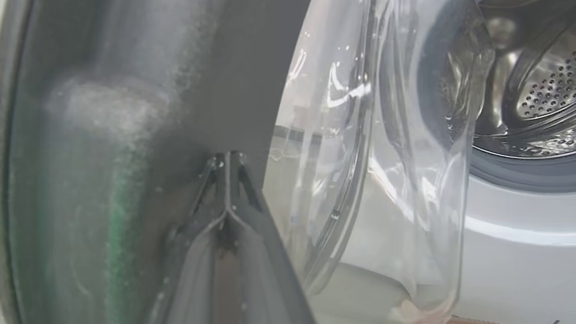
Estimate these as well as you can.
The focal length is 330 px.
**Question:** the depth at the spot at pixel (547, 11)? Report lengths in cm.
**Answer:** The camera is 71.4 centimeters from the spot at pixel (547, 11).

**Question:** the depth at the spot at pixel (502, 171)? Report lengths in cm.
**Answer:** The camera is 53.1 centimeters from the spot at pixel (502, 171).

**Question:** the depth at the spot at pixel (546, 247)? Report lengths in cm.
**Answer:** The camera is 54.9 centimeters from the spot at pixel (546, 247).

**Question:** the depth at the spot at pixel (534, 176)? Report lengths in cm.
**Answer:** The camera is 52.3 centimeters from the spot at pixel (534, 176).

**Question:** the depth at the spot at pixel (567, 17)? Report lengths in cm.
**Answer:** The camera is 70.7 centimeters from the spot at pixel (567, 17).

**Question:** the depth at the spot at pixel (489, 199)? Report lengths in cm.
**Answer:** The camera is 55.7 centimeters from the spot at pixel (489, 199).

